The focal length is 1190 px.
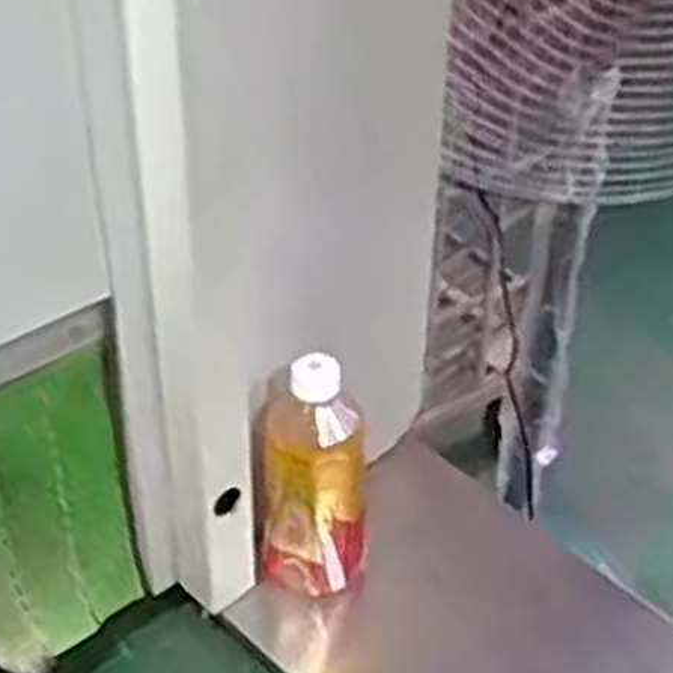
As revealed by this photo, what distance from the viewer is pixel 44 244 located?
34.24 inches

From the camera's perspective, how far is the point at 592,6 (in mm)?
1132

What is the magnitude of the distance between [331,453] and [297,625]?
0.477 ft

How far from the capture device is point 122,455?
2.480ft

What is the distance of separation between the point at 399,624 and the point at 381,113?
0.344 meters

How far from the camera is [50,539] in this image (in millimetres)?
749

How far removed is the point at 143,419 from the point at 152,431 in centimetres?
1.2

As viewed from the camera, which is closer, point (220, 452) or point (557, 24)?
point (220, 452)

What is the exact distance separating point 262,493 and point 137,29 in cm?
32.5

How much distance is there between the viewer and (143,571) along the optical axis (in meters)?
0.815

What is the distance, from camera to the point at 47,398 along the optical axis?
2.299 feet

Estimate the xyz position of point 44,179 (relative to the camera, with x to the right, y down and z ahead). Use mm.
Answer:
(-210, -111, 868)

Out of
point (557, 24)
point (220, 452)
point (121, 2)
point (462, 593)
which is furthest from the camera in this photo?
point (557, 24)

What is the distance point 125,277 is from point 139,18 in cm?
15.1

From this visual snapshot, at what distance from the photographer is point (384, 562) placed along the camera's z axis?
86.1 cm

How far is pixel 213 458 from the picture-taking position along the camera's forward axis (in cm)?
75.9

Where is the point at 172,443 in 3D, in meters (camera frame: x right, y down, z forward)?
(-0.106, 0.069, 0.761)

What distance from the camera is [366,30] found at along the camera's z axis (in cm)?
71.6

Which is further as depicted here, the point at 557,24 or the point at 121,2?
the point at 557,24

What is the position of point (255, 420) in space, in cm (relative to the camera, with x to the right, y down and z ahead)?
(-5.3, 5.5, 76.4)

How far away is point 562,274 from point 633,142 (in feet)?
0.750

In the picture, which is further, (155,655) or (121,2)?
(155,655)

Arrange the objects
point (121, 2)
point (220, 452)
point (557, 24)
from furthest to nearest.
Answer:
point (557, 24) > point (220, 452) > point (121, 2)
